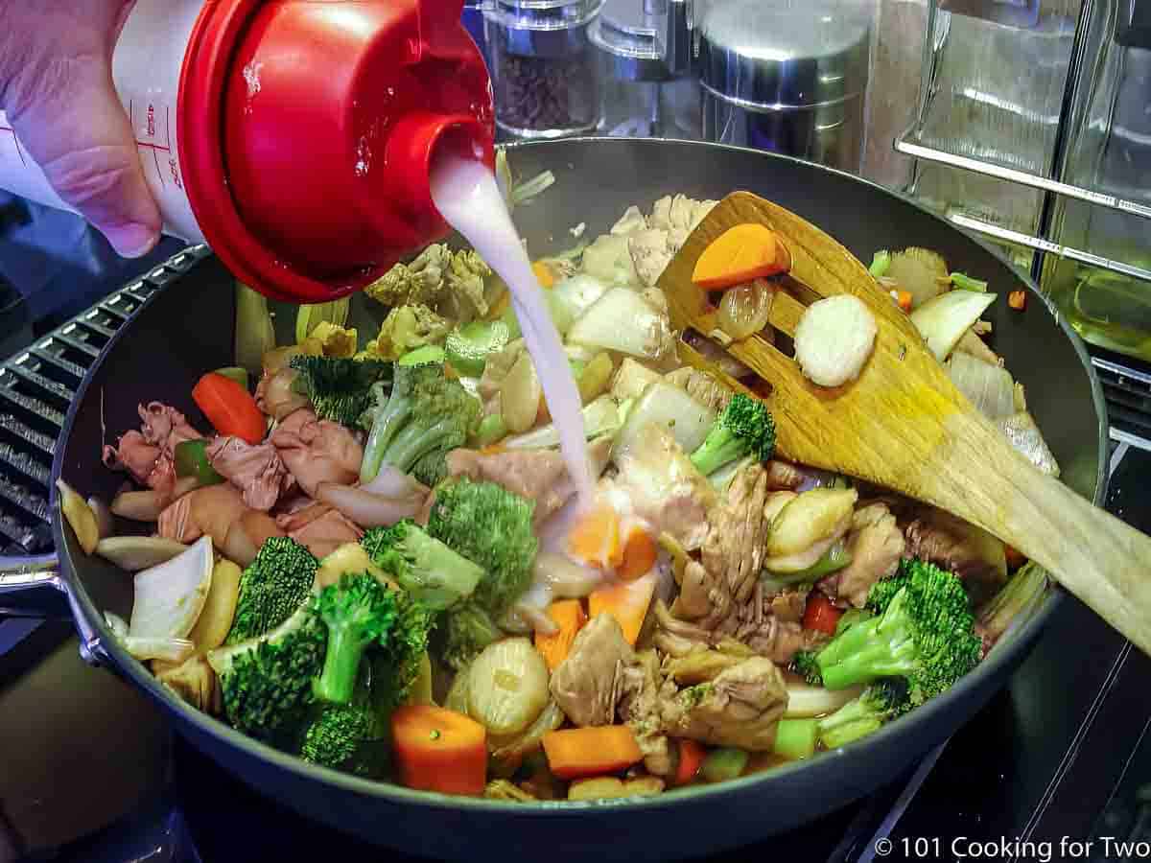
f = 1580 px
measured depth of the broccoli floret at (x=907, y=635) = 0.403 m.
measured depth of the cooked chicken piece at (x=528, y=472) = 0.443 m.
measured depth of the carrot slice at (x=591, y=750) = 0.397 m.
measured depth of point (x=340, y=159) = 0.356 m.
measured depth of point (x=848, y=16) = 0.534 m.
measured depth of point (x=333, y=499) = 0.454 m.
